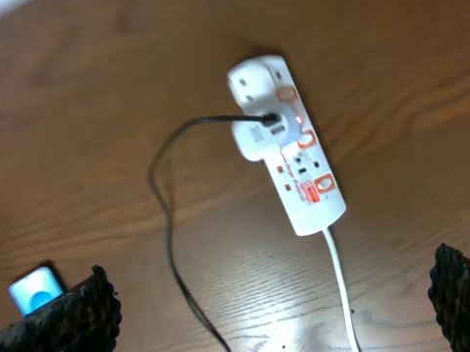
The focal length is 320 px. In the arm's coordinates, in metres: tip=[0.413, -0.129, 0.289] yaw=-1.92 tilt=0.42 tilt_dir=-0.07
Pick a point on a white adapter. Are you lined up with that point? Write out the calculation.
White adapter: at (281, 144)
Going straight down, the gripper lands at: (292, 198)
Gap right in the picture ≈ -0.010 m
Gap up in the picture ≈ 0.060 m
Picture right, in the arm's axes = (cos(yaw), sin(yaw)) = (cos(-1.92), sin(-1.92)) = (-0.342, -0.940)
Picture up, in the arm's axes = (-sin(yaw), cos(yaw)) = (0.940, -0.342)
Move = gap right × picture right + gap up × picture up = -0.010 × (-0.342, -0.940) + 0.060 × (0.940, -0.342) = (0.060, -0.011) m
Goal = tip + move = (0.413, -0.129) + (0.060, -0.011) = (0.473, -0.140) m
Distance to move = √(0.060² + (-0.011)²) = 0.061 m
Lined up (within 0.02 m)? 0.061 ≥ 0.02, so no
